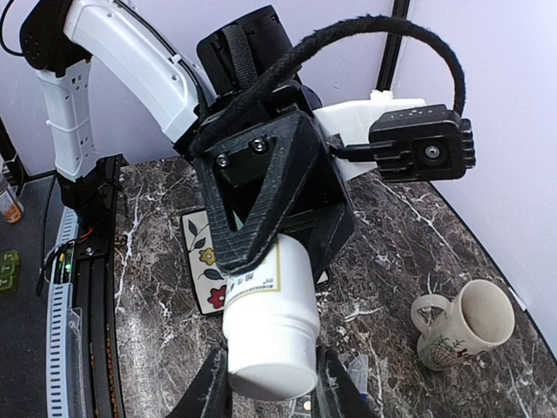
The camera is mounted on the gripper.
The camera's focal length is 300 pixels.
how far is the hand from the white bottle at (271, 317) at the finger tips
Tell me briefly.
=> roughly 2.0 centimetres
